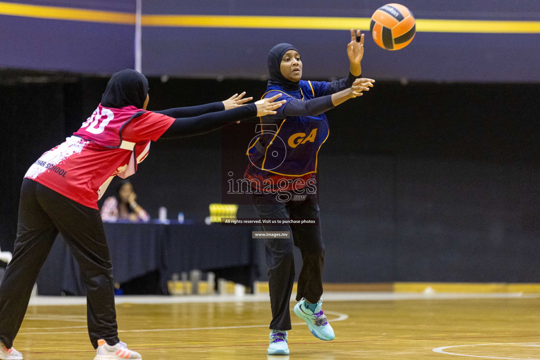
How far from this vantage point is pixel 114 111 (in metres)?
5.90

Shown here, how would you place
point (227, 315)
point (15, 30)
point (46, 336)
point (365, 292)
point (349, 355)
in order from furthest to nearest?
point (365, 292) → point (15, 30) → point (227, 315) → point (46, 336) → point (349, 355)

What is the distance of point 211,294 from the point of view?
1894 cm

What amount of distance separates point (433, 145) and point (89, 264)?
54.8ft

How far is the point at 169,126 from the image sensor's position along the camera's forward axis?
5.85 m

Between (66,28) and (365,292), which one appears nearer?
(66,28)

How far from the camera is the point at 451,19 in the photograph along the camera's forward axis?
1839 cm

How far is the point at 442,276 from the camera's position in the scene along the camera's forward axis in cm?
2172

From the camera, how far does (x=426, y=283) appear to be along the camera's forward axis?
21719mm

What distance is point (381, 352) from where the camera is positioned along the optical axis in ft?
22.1

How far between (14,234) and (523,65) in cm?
804

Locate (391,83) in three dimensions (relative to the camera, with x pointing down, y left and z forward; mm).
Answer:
(-1731, -2179, 21609)

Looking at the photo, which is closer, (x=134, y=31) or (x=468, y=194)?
(x=134, y=31)

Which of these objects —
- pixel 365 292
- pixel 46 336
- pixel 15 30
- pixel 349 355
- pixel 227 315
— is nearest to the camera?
pixel 349 355

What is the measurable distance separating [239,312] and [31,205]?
7.02 meters

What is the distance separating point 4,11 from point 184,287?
4.92m

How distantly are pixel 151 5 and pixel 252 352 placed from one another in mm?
12059

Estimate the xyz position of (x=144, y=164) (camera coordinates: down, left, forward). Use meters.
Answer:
(-0.27, 2.24, 21.56)

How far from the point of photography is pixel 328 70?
59.4ft

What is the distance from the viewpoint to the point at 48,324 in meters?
10.1

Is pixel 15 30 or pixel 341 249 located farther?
pixel 341 249

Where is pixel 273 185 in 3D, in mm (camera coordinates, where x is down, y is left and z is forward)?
(31, -22, 7246)

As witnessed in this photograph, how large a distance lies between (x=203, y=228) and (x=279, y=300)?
1021 cm
